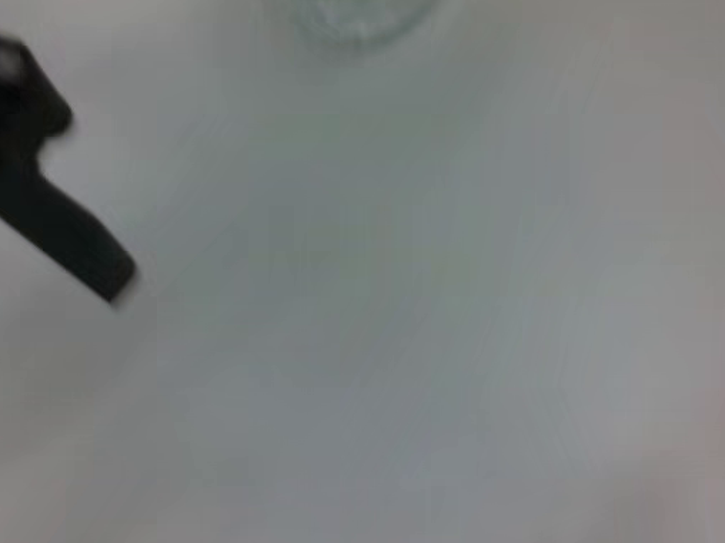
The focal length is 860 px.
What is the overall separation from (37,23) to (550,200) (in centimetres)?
18.2

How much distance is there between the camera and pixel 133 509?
23.4 cm

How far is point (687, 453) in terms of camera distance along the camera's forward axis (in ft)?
0.716

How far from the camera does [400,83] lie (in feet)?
0.871

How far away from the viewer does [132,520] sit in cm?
23.3

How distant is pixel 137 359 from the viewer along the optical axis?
0.816 feet

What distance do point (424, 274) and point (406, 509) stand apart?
2.54 inches

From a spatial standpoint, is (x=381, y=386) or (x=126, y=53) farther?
(x=126, y=53)

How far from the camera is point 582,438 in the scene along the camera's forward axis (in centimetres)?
22.3

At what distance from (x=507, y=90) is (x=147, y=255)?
0.118 metres

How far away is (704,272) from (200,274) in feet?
0.460

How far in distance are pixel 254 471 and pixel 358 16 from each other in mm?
135

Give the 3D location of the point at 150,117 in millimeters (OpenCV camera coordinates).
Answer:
(-68, -49, 276)

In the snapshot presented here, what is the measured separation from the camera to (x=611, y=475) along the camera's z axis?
0.219 m

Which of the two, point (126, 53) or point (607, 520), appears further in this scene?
point (126, 53)

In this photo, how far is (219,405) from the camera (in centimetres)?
24.0

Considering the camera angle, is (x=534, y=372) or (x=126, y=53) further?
(x=126, y=53)

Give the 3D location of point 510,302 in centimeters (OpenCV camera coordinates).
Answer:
(4.1, 0.9, 23.8)

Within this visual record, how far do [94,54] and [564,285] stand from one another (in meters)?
0.170

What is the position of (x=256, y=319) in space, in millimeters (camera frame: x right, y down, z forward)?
(-31, 14, 247)

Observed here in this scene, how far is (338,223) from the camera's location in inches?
9.98
